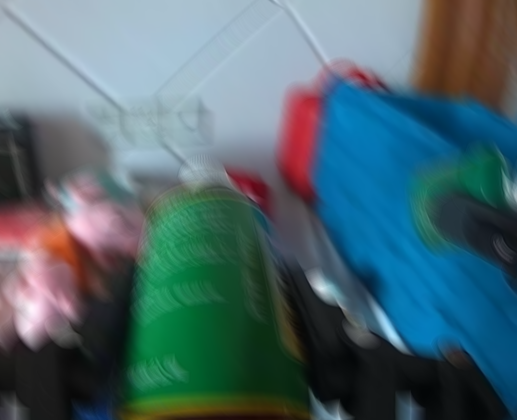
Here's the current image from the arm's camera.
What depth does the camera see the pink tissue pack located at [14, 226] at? 46.6 cm
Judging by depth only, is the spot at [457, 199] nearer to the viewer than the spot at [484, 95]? Yes
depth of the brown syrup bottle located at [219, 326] 7.6 cm
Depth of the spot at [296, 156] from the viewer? 70.6 cm
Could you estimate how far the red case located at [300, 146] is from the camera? 68.7 cm
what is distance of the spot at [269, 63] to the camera 71.2 cm
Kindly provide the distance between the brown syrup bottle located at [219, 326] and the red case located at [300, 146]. 63.7 cm
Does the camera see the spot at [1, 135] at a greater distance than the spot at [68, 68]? No
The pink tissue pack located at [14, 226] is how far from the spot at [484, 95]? 128.5 cm
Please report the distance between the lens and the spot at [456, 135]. 67.6 cm
